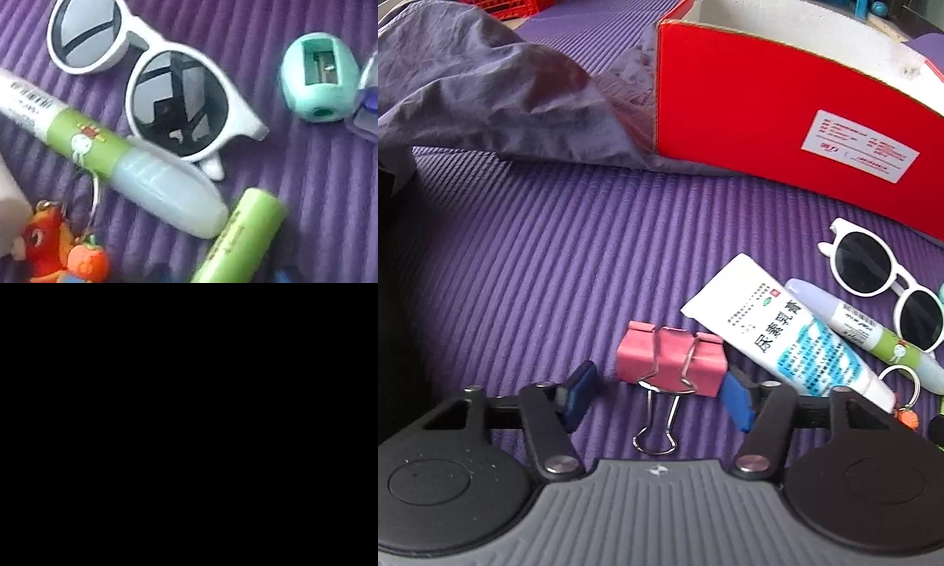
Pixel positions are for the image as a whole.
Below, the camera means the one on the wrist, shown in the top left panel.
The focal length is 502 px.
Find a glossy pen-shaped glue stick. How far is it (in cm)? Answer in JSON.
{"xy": [97, 147], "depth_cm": 18.1}
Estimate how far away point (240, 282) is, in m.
0.16
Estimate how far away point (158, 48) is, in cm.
19.5
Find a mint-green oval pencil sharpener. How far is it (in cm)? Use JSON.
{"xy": [315, 80], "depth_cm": 19.1}
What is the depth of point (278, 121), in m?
0.20
